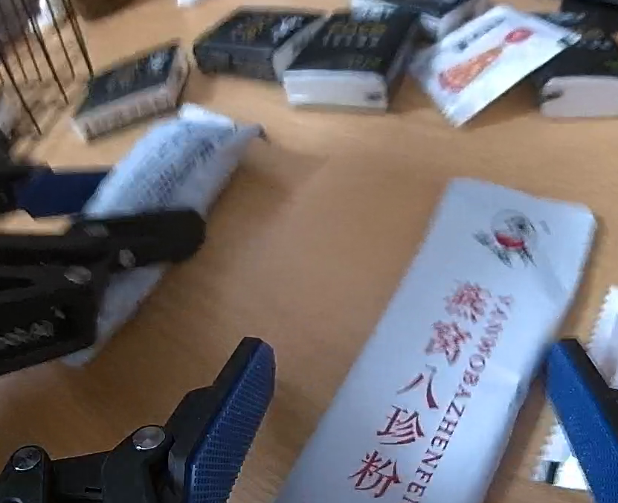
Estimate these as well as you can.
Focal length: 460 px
Input: Which is closest to the camera between point 520,210 and point 114,117?
Output: point 520,210
Input: Quick sanity check: point 100,91 more than 40 cm out from the camera?
Output: no
Input: how far away is point 298,371 from the camera in this shot
Output: 13.4 cm
Input: Estimate how far point 114,117 lies from point 46,172 in the physical scene.
Output: 8.2 cm
Input: So which is further, point 367,1 or point 297,477?
Output: point 367,1
Input: Give me the range from the camera to point 46,172.
Output: 15.6 cm
Input: How far are point 100,91 and point 297,477 from each other?
Output: 22.0 cm
